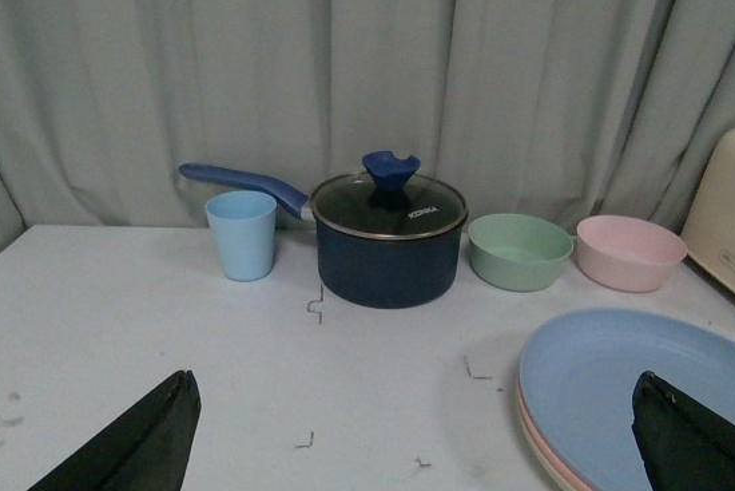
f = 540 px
hmm, the blue plate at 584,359... left of my hand or right? Right.
How much does the wrist need to advance for the fingertips to be even with the blue plate? 29.3 centimeters.
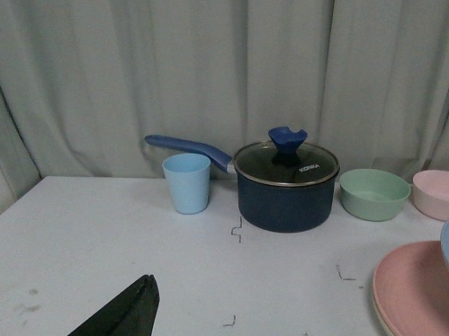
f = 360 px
hmm, the pink plate at 413,278... left of my hand or right? Right.
How much does the wrist need to advance for the fingertips to be even with the pink plate at 413,278? 27.2 centimeters.
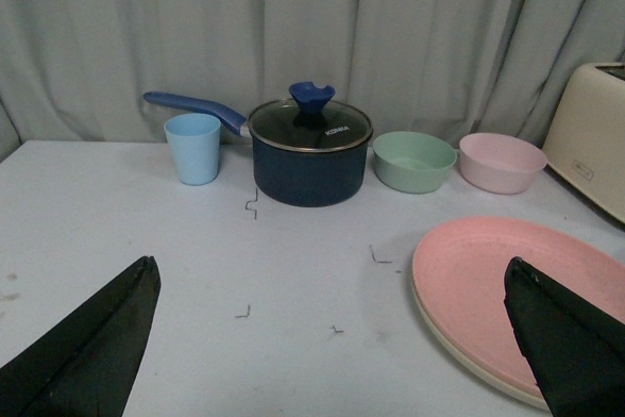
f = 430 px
hmm, the pink plate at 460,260... left of my hand or right? Right.
How much does the wrist need to advance for the fingertips to be even with the pink plate? 27.6 centimeters.
